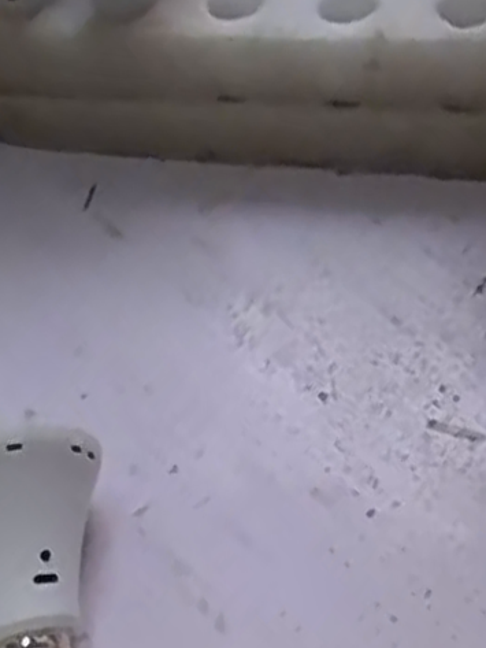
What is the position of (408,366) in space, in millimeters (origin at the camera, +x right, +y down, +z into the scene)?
(72, 18, 415)

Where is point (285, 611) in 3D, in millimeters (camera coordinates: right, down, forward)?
(15, 103, 348)

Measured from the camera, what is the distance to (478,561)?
0.35 meters

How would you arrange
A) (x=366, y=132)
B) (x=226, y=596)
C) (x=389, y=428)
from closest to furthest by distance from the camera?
1. (x=226, y=596)
2. (x=389, y=428)
3. (x=366, y=132)

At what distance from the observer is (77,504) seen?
350 mm

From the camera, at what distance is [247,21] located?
19.27 inches

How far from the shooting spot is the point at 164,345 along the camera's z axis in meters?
0.44

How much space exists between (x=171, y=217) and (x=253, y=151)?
59 millimetres

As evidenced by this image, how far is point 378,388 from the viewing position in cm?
41.0

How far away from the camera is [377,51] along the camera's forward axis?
0.46m

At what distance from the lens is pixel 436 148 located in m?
0.48

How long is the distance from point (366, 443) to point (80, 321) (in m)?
0.15

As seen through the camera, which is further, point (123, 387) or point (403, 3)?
point (403, 3)

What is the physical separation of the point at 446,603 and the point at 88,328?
208mm

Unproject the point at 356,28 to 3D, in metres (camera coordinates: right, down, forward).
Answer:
(0.056, -0.146, 0.469)

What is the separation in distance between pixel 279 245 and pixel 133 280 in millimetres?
73

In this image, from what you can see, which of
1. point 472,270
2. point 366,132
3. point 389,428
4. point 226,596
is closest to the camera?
point 226,596

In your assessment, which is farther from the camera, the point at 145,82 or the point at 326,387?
the point at 145,82

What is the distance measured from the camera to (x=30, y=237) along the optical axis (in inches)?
19.80

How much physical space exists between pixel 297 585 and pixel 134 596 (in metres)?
0.06

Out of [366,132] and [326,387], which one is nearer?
[326,387]

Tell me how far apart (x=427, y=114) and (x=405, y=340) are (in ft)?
0.41

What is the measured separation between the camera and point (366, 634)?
1.108ft
